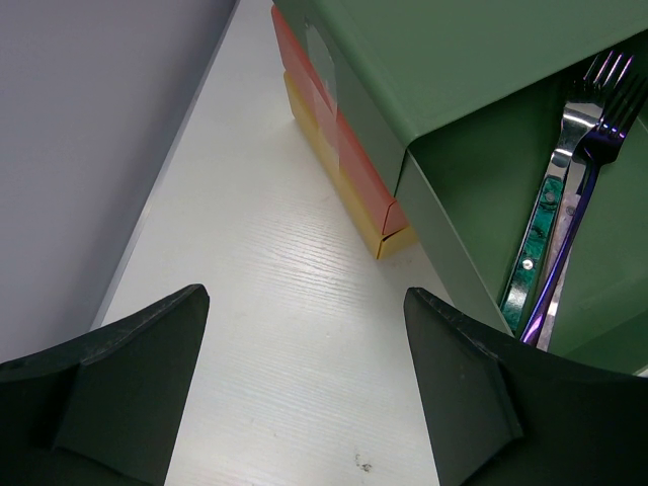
Operator: Suppose the photo fades out column by column, beginning on the left. Is the purple handle @ (537, 321) gone before the middle of the picture?
a: no
b: yes
Robot: a
Operator: Which is nearer to bumping into the bottom border of the picture: the purple handle @ (537, 321) or the teal handle @ (539, 232)?
a: the teal handle
b: the purple handle
Robot: b
Operator: To get the teal handle @ (539, 232) out of the picture by the longest sideways route, do I slide it right or left?
a: right
b: left
Robot: b
